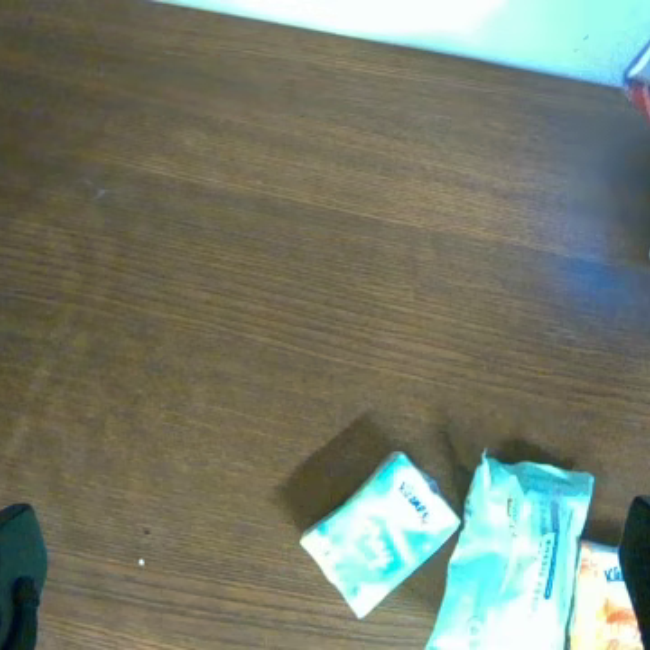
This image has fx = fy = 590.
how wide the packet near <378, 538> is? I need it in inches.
2.1 in.
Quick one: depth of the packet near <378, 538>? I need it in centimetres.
31.6 cm.
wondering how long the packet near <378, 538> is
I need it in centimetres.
7.7 cm.
